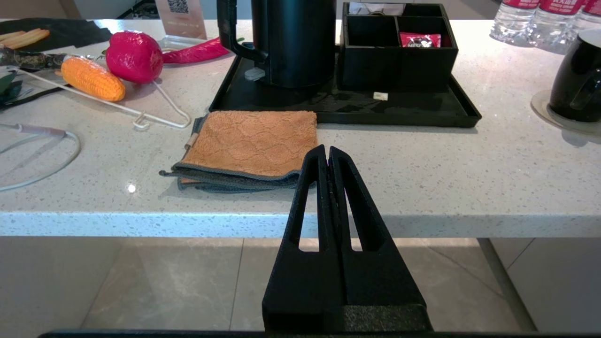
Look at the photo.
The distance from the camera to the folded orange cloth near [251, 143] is 34.4 centimetres.
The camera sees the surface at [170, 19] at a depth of 61.0 centimetres.
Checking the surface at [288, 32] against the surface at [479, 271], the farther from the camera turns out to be the surface at [479, 271].
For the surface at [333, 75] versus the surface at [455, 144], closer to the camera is the surface at [455, 144].
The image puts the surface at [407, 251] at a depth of 127.8 centimetres.
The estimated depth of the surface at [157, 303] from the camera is 111.6 centimetres.
